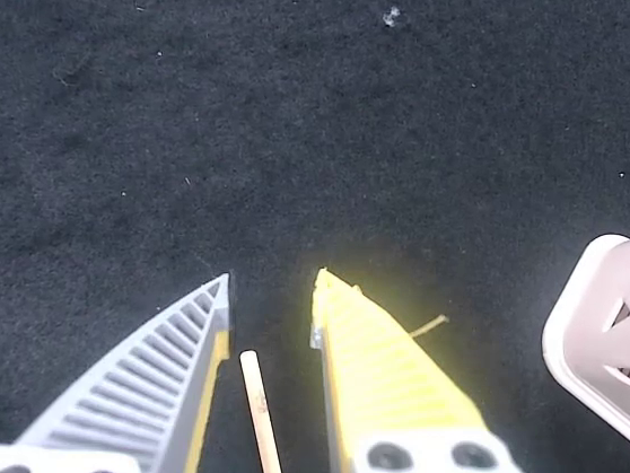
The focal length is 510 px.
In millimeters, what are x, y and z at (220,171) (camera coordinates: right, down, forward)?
(-36, -25, 192)

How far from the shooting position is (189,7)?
0.651 ft

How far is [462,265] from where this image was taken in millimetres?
213

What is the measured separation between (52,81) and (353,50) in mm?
119

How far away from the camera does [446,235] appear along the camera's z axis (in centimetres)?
21.3

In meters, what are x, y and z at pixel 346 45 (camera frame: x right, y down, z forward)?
(0.013, -0.080, 0.214)

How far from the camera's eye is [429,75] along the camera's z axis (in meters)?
0.22

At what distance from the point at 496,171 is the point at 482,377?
86mm

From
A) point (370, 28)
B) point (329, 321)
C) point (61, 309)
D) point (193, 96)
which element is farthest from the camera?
point (370, 28)

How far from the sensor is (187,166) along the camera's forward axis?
0.621ft

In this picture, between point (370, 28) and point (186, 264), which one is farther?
point (370, 28)

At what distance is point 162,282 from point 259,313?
3.7 centimetres

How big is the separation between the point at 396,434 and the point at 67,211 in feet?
0.46

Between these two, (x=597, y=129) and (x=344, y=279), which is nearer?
(x=344, y=279)

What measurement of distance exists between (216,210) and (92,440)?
11.5 centimetres

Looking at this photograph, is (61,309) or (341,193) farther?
(341,193)

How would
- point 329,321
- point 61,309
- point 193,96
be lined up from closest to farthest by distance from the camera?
point 329,321
point 61,309
point 193,96

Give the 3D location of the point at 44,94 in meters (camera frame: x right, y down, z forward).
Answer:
(-0.097, -0.051, 0.178)

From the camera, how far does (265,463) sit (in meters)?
0.18

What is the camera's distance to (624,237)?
0.23 metres

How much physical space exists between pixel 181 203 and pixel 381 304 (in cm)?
8.5

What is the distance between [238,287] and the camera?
18.7 centimetres

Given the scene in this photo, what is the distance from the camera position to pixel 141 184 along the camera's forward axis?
7.22 inches
